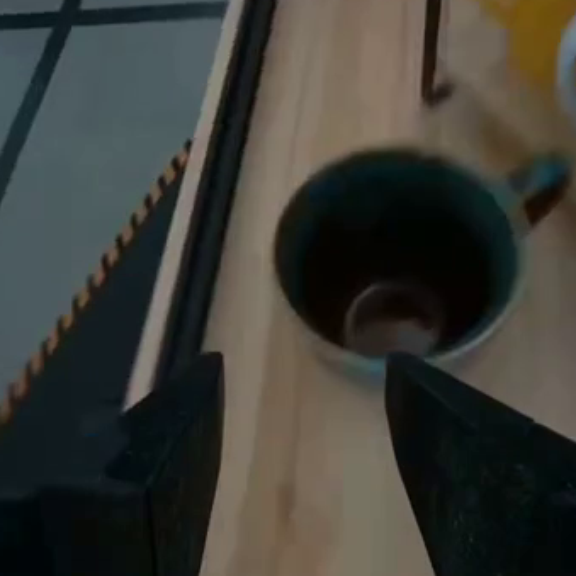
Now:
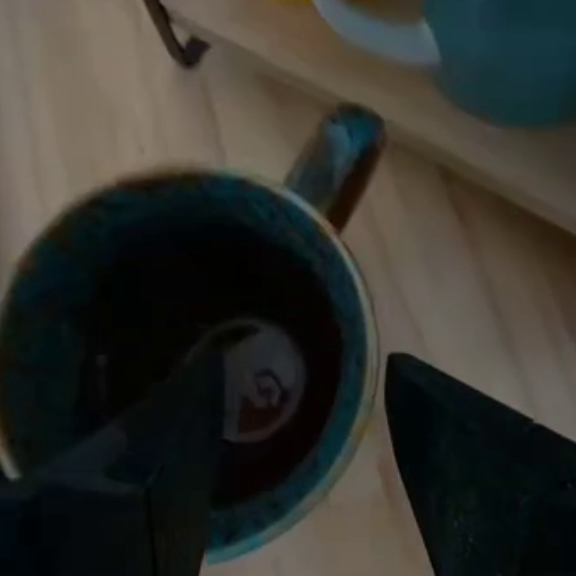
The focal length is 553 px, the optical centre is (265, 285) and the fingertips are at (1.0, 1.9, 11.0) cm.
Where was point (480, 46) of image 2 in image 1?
out of view
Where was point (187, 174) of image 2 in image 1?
[431, 157]
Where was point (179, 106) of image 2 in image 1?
[412, 133]
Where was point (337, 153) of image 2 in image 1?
[533, 179]
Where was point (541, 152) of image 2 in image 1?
out of view
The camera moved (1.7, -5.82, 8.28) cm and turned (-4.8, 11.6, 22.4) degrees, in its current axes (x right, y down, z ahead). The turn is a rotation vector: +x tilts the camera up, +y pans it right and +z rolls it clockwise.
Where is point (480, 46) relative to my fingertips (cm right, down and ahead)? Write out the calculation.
Match in image 1: out of view, so can't triangulate
Depth by eye ≈ 16.4 cm
Right of the camera = (x − centre x) × depth / focal length = (480 − 265) × 16.4 / 553 = 6.4 cm
Down from the camera = (y − centre y) × depth / focal length = (46 − 285) × 16.4 / 553 = -7.1 cm
From the fingertips = (right, down, depth) − fingertips = (6.4, -7.1, 16.4) − (1.0, 1.9, 11.0) = (5.4, -9.0, 5.4) cm
Would the fingertips close on that exact spot? no
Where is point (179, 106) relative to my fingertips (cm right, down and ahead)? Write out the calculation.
Match in image 1: (412, 133)
Lens distortion: small
Corrected for the turn = (412, 133) rotated by (4.8, -11.6, -22.4) degrees = (224, 63)
Parallax in x = 224 − 179 = 45 px
Pixels from centre = 224 − 265 = -41 px
Depth = (focal length × move right − pixels from centre × move ahead) / parallax = (553 × 1.7 − (-41) × 8.28) / 45 = (940.1 − (-339.48)) / 45 = 1279.58 / 45 = 28.4 cm
Right of the camera = (x − centre x) × depth / focal length = (179 − 265) × 28.4 / 553 = -4.4 cm
Down from the camera = (y − centre y) × depth / focal length = (106 − 285) × 28.4 / 553 = -9.2 cm
From the fingertips = (right, down, depth) − fingertips = (-4.4, -9.2, 28.4) − (1.0, 1.9, 11.0) = (-5.4, -11.1, 17.4) cm
Would the fingertips close on that exact spot? no
